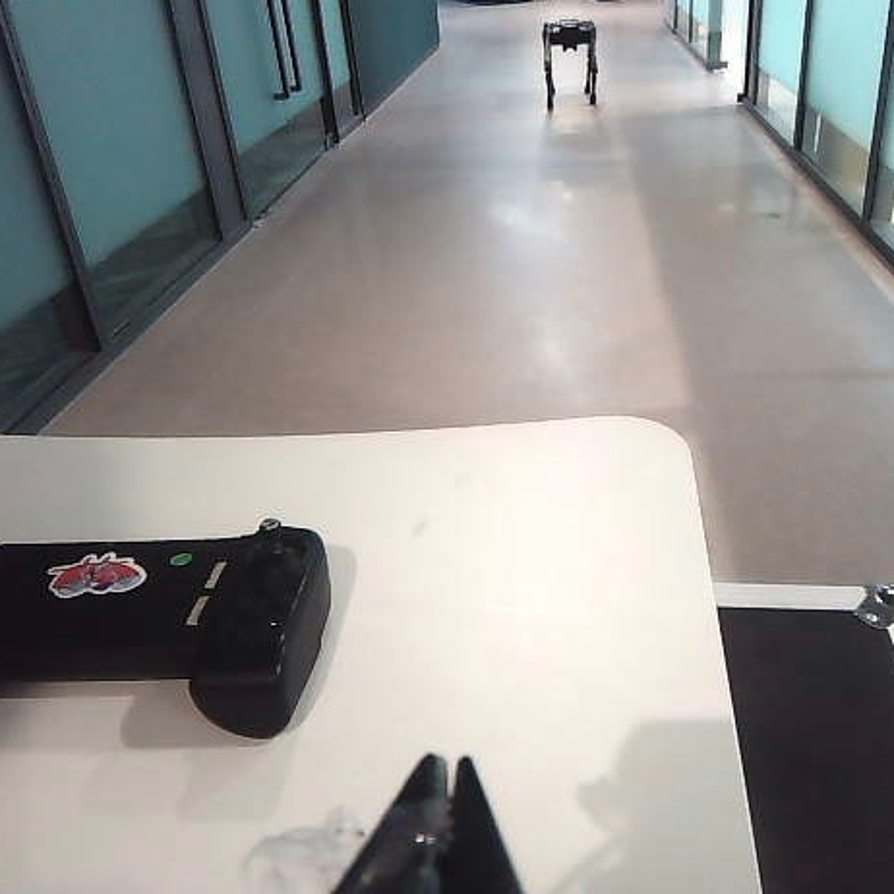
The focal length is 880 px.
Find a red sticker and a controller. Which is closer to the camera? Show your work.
Red sticker: pixel (105, 573), depth ~ 44.2 cm
Controller: pixel (227, 614), depth ~ 39.5 cm
Comparison: 39.5 < 44.2
Closer: controller
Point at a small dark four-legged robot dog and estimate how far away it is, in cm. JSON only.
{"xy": [566, 33], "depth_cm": 555.3}
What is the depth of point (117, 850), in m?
0.34
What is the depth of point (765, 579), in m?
1.55
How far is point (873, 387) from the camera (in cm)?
214.3
